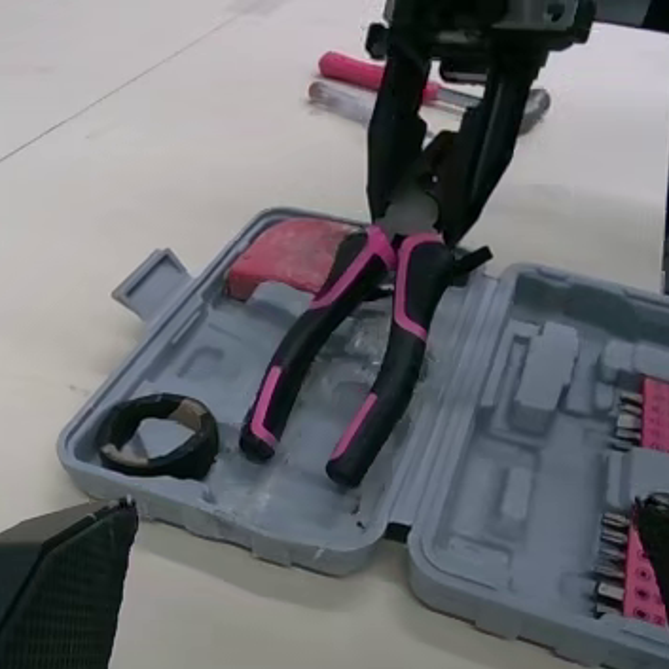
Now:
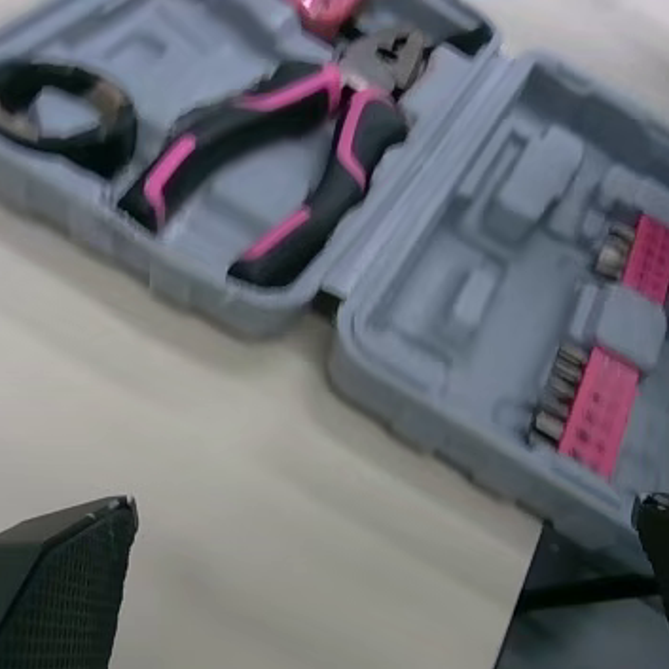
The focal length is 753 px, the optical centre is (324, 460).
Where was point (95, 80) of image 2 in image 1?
[178, 399]
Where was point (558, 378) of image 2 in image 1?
[607, 543]
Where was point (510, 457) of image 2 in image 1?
[581, 630]
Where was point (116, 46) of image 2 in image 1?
[186, 364]
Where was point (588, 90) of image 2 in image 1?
[568, 282]
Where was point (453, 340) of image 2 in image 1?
[508, 533]
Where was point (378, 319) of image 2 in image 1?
[441, 534]
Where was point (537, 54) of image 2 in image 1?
[517, 266]
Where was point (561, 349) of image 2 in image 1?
[604, 516]
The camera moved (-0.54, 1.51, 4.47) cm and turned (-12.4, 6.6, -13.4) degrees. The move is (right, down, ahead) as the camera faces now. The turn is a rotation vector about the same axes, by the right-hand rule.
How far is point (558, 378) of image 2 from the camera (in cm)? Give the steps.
Match in image 1: (607, 543)
Lens distortion: small
Without the rotation = (607, 543) rotated by (12.4, -6.6, 13.4) degrees = (503, 432)
Shift in x = 503 - 558 = -55 px
Pixels from centre = 503 - 324 = 179 px
Depth = (focal length * move right - pixels from centre * move ahead) / shift = (753 * (-0.54) - 179 * 4.47) / (-55) = (-406.62 - 800.13) / (-55) = -1206.75 / (-55) = 21.9 cm
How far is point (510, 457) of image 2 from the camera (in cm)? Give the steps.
Match in image 1: (581, 630)
Lens distortion: small
Without the rotation = (581, 630) rotated by (12.4, -6.6, 13.4) degrees = (457, 505)
Shift in x = 457 - 510 = -53 px
Pixels from centre = 457 - 324 = 133 px
Depth = (focal length * move right - pixels from centre * move ahead) / shift = (753 * (-0.54) - 133 * 4.47) / (-53) = (-406.62 - 594.51) / (-53) = -1001.13 / (-53) = 18.9 cm
